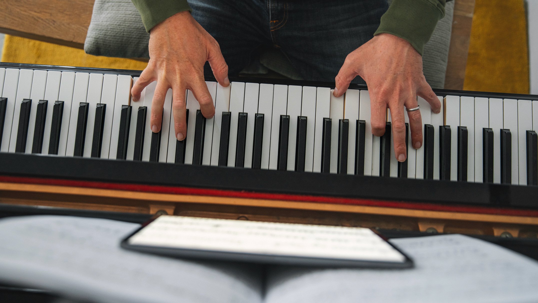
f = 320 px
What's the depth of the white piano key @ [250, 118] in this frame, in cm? Approximately 52.8 cm.
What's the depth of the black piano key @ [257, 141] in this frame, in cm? Approximately 51.7 cm.
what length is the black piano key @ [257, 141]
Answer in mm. Approximately 89 mm.
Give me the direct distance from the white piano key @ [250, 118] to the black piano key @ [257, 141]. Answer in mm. Approximately 42 mm.
